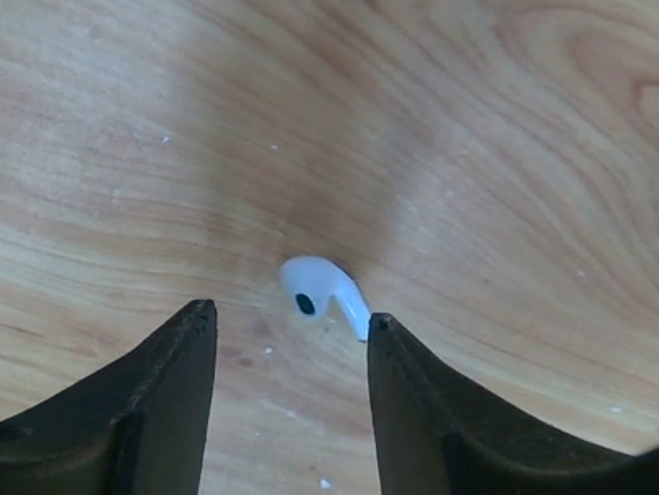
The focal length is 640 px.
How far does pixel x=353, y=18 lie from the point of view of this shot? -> 13.9 centimeters
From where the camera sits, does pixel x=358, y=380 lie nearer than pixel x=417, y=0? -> no
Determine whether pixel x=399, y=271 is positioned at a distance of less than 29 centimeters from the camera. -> yes
